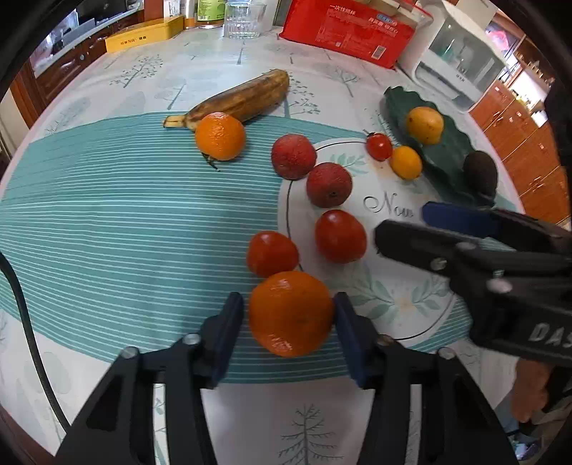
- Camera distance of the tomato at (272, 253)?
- Close to 12.2 centimeters.
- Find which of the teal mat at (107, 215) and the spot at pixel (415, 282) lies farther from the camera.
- I think the spot at pixel (415, 282).
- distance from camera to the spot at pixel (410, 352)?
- It's about 6.9 centimeters away.
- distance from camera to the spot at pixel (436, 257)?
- It's about 7.1 centimeters away.
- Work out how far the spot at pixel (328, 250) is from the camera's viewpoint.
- 13.4 centimeters or so.
